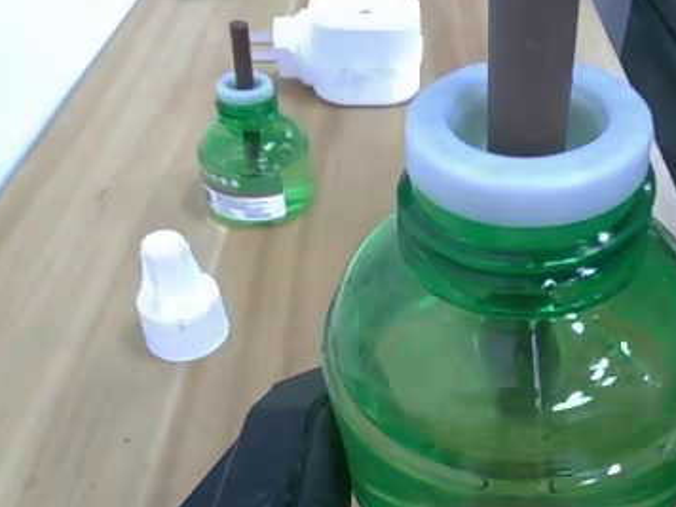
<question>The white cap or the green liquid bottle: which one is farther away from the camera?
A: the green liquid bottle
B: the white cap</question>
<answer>B</answer>
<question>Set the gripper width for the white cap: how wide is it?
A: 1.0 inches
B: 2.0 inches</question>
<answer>A</answer>
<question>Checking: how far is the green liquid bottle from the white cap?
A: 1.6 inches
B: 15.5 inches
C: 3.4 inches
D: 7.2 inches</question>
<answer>D</answer>
